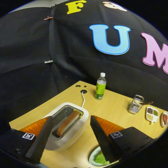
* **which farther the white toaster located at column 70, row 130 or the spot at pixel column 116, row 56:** spot at pixel column 116, row 56
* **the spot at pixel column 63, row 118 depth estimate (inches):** 8.9
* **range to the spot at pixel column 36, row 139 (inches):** 2.0
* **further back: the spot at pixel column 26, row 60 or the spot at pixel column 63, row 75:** spot at pixel column 63, row 75
